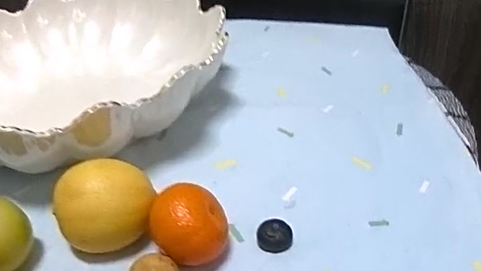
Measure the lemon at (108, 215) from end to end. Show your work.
True size ≈ 5.2 cm
Endpoints: (88, 160), (121, 248)
Apparent size = sqrt((121 - 88)^2 + (248 - 160)^2) = 94 px
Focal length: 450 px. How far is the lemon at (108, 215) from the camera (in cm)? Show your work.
Depth = focal length * true size / apparent size = 450 * 5.2 / 94 = 24.9 cm
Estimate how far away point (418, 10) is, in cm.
51.9
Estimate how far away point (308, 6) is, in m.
0.590
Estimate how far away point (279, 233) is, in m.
0.253
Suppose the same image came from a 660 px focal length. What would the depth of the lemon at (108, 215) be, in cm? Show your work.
Depth = focal length * true size / apparent size = 660 * 5.2 / 94 = 36.5 cm
